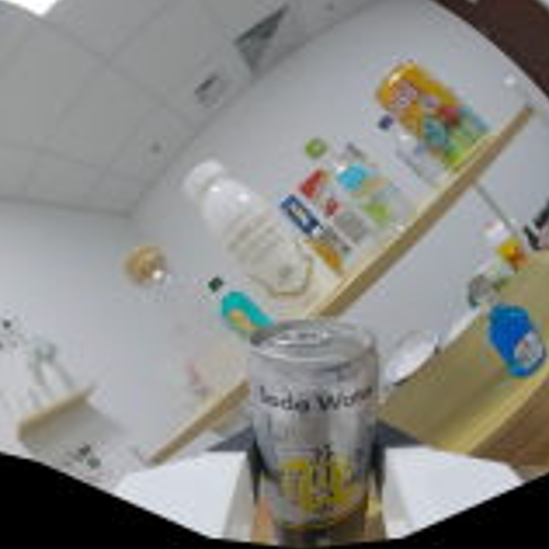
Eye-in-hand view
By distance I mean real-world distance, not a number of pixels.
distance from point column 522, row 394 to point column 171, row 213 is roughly 94.3 in
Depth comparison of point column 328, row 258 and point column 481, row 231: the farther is point column 481, row 231.
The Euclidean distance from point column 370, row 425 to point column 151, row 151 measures 90.4 in.
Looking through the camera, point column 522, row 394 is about 6.6 in away.
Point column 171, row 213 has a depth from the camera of 89.1 in.
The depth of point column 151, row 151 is 77.1 in.
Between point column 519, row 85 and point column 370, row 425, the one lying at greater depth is point column 519, row 85.
